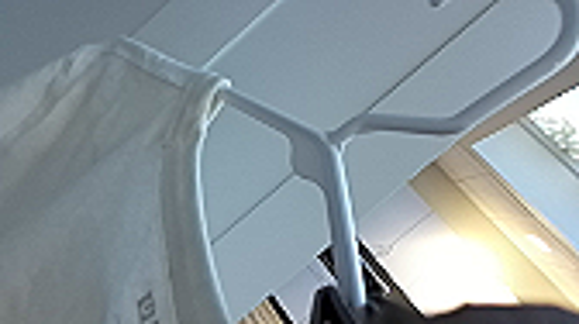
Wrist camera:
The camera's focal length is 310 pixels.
> what depth is point (380, 249) at
Use feet. Tell me briefly.
11.8 ft from the camera.
> Who's farther from the camera here, point (239, 243) or point (532, 160)? Tell me briefly.
Point (532, 160).
> Along the optical axis, what's the offset from point (549, 174) to point (442, 225)? Use feet. Tell me briefly.
Point (442, 225) sits 2.7 ft further back.
> need distance point (422, 277) to point (442, 225)
Use feet. Tell me briefly.
I get 2.1 ft.
> Let me know the depth of point (463, 208). Use feet. Tell me briefly.
Close to 11.7 ft.
